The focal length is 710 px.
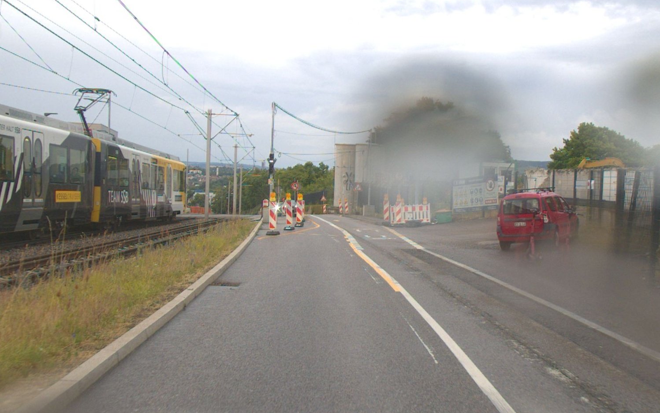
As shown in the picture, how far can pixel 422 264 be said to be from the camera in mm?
17348

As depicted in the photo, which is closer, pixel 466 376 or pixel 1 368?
pixel 1 368

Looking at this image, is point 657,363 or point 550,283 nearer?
point 657,363

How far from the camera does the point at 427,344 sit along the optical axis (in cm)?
775

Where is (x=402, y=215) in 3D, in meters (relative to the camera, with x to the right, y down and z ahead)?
(3.82, 0.45, 37.40)

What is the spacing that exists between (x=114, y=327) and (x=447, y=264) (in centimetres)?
1070

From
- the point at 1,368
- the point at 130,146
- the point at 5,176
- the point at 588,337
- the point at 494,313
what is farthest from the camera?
the point at 130,146

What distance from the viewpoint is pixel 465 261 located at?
17.3m

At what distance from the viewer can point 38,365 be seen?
6.05m

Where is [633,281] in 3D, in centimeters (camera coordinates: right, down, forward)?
(584, 138, 1349)

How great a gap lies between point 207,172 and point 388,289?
40300 millimetres

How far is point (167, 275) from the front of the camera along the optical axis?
12392 mm

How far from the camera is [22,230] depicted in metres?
20.4

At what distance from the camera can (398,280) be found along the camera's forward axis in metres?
13.8

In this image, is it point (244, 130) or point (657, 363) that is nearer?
point (657, 363)

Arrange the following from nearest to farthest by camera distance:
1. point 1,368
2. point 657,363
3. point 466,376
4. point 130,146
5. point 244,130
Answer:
point 1,368, point 466,376, point 657,363, point 130,146, point 244,130

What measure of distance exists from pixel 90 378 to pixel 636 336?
230 inches

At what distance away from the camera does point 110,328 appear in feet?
25.9

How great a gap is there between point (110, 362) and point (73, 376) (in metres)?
0.50

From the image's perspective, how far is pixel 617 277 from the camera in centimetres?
1409

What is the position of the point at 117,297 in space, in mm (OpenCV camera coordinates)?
(-2658, 1080, 9052)

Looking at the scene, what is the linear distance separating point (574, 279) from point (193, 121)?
40772 millimetres

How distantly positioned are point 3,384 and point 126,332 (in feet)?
7.86
